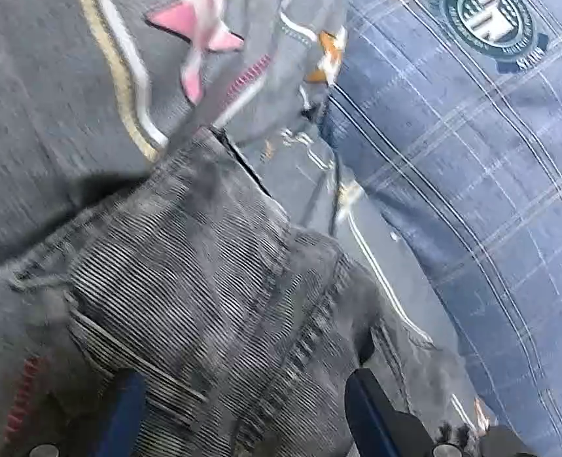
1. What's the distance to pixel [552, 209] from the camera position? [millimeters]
Around 437 mm
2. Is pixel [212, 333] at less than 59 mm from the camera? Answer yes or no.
No
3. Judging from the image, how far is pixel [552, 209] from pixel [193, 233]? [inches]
Around 19.0 in
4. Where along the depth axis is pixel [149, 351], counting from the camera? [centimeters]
Around 12.0 cm
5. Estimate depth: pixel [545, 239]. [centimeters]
Around 44.9 cm
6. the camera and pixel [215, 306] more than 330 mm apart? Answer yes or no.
No
